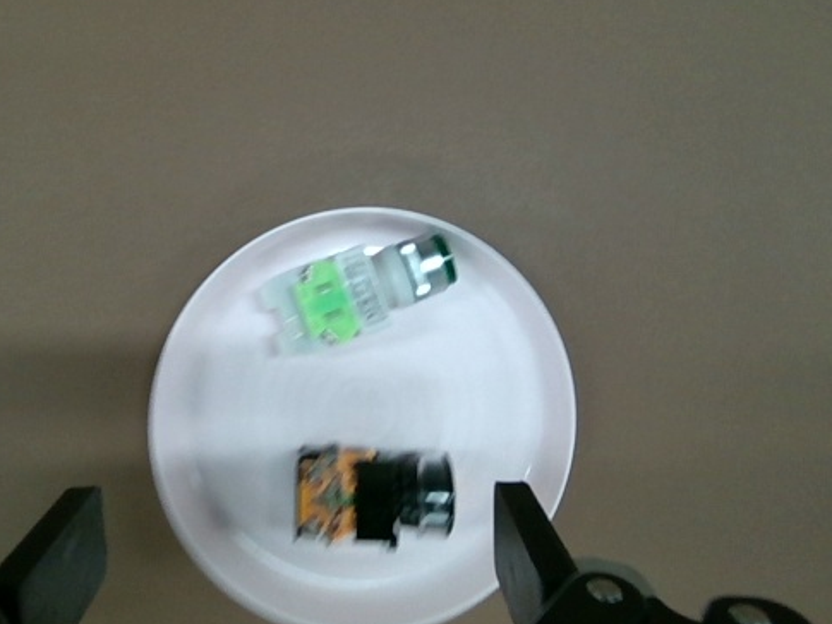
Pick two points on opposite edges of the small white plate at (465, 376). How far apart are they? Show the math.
True size ≈ 18.8 cm
Edge pixels: (228, 594), (490, 248)
Size in pixels = √((490 − 228)² + (594 − 248)²) = 434 px
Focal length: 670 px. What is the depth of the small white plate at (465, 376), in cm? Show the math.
Depth = focal length × true size / size in pixels = 670 × 18.8 / 434 = 29.0 cm
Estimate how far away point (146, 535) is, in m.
0.30
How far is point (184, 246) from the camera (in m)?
0.30
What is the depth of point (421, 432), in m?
0.30
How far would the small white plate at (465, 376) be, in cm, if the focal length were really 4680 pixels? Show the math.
Depth = focal length × true size / size in pixels = 4680 × 18.8 / 434 = 202.7 cm
